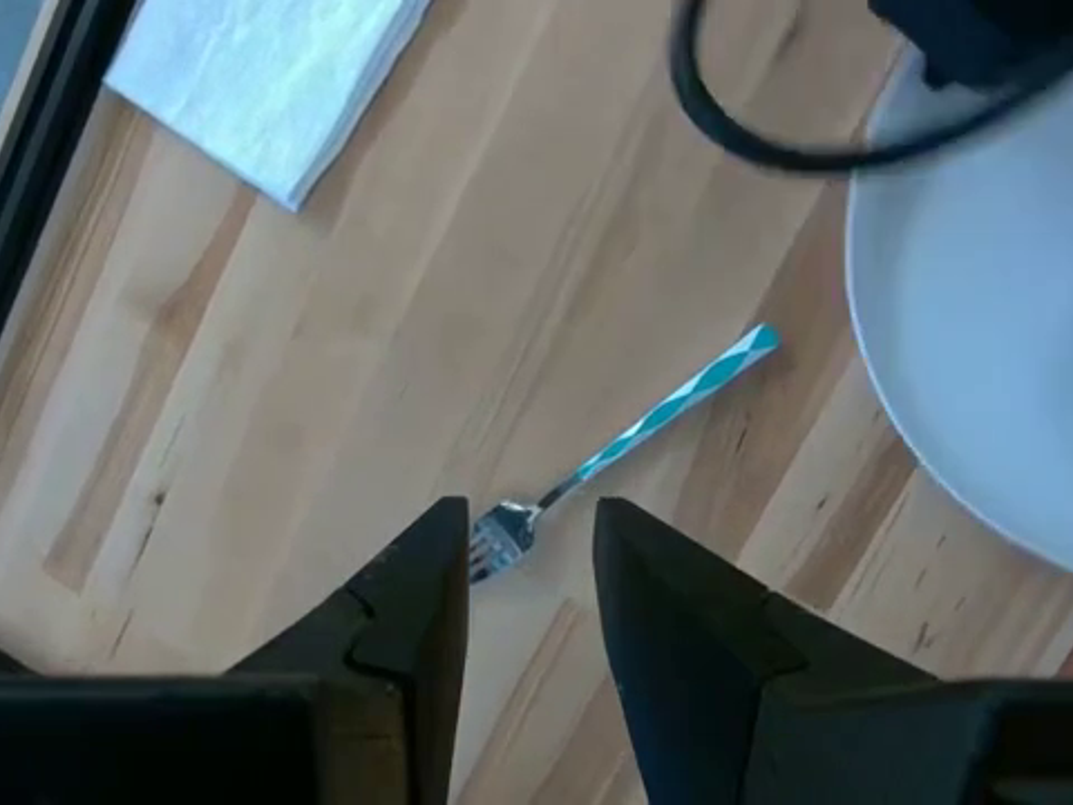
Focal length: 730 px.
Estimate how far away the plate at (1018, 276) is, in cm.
29.2
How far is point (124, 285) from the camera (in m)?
0.35
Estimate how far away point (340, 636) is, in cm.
6.4
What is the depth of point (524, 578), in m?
0.33
